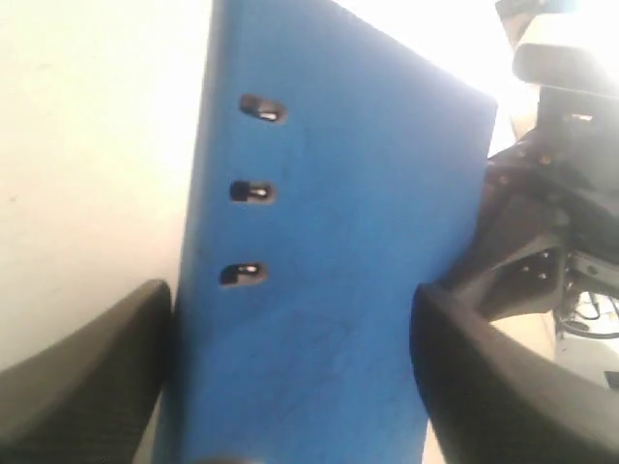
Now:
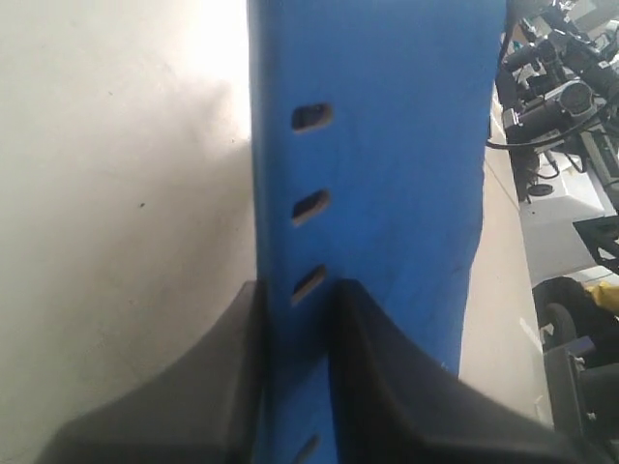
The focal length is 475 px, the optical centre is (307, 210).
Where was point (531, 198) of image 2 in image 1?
[565, 335]
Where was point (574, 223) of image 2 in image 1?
[606, 372]
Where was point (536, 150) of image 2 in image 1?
[578, 288]
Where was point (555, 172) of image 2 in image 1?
[596, 314]
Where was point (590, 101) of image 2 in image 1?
out of view
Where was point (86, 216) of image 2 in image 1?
[175, 284]
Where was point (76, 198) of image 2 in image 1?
[171, 265]
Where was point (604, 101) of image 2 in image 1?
out of view
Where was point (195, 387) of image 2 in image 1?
on the gripper
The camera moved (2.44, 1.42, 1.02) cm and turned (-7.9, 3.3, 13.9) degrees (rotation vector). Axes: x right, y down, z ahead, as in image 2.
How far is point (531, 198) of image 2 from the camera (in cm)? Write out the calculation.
Same point in image 1: (565, 335)
Lens distortion: small
Corrected for the turn = (565, 335) rotated by (7.9, -3.3, -13.9) degrees = (540, 206)
Parallax in x = 540 - 531 = 9 px, too small to triangulate
Depth by eye: about 111.7 cm
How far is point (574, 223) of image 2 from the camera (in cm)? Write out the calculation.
Same point in image 1: (606, 372)
Lens distortion: small
Corrected for the turn = (606, 372) rotated by (7.9, -3.3, -13.9) degrees = (583, 230)
Parallax in x = 583 - 574 = 9 px, too small to triangulate
Depth by eye: about 107.2 cm
